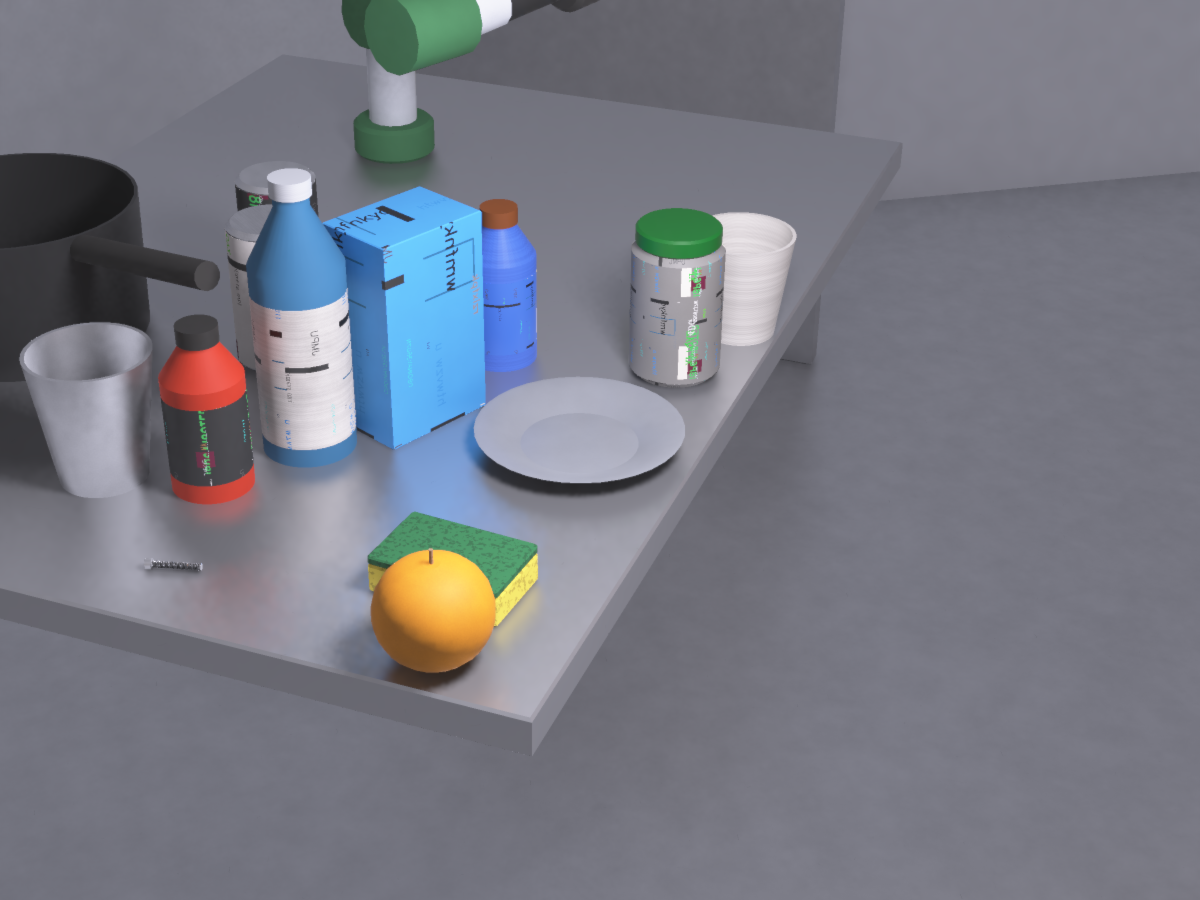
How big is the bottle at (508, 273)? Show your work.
Physical size ≈ 13.8 cm
Endpoints: (506, 199), (512, 370)
Apparent size = √((512 − 506)² + (370 − 199)²) = 171 px
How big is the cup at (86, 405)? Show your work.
Physical size ≈ 12.6 cm
Endpoints: (86, 323), (86, 497)
Apparent size = 497 − 323 = 174 px
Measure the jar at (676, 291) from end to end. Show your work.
Physical size ≈ 14.0 cm
Endpoints: (674, 387), (679, 208)
Apparent size = √((679 − 674)² + (387 − 208)²) = 179 px
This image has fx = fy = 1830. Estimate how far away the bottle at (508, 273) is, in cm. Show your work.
Distance = focal length × physical size ÷ apparent size = 1830 × 13.8 ÷ 171 = 147.7 cm
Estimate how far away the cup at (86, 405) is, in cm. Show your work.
Distance = focal length × physical size ÷ apparent size = 1830 × 12.6 ÷ 174 = 132.5 cm
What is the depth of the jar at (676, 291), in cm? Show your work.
Distance = focal length × physical size ÷ apparent size = 1830 × 14.0 ÷ 179 = 143.1 cm
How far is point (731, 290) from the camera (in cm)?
148.4
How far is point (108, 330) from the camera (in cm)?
131.8
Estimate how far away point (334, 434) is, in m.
1.339
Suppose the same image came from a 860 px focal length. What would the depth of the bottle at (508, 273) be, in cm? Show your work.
Distance = focal length × physical size ÷ apparent size = 860 × 13.8 ÷ 171 = 69.4 cm
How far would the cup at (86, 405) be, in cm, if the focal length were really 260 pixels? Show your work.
Distance = focal length × physical size ÷ apparent size = 260 × 12.6 ÷ 174 = 18.8 cm
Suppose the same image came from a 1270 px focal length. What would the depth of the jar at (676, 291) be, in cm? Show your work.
Distance = focal length × physical size ÷ apparent size = 1270 × 14.0 ÷ 179 = 99.3 cm
